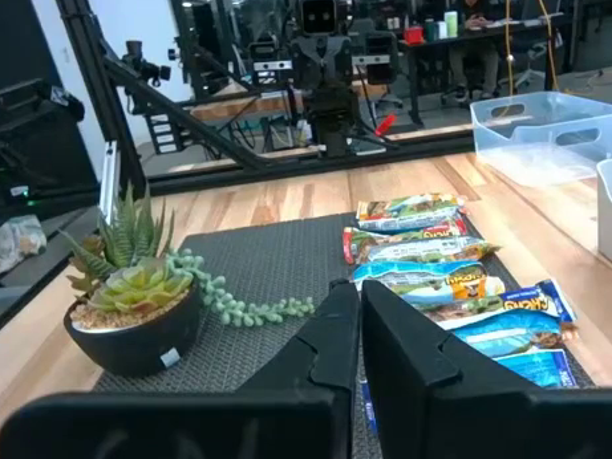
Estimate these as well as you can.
Measured in 3D, the distance from the surface at x=599, y=354 to the surface at x=584, y=76 is 603 centimeters.
The surface at x=183, y=250 is at a depth of 55 centimeters.
In this image, the depth of the surface at x=157, y=109 is roughly 71 centimeters.
The distance between the lens and the surface at x=513, y=162 is 56 centimeters.
distance from the surface at x=513, y=162 to the surface at x=486, y=267 is roughly 23 centimeters
The depth of the surface at x=584, y=76 is 503 centimeters.
